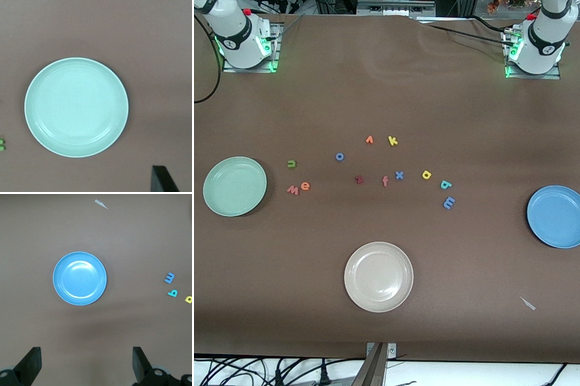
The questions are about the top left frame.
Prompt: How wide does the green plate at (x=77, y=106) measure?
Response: 0.201 m

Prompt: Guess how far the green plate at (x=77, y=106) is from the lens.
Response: 0.556 m

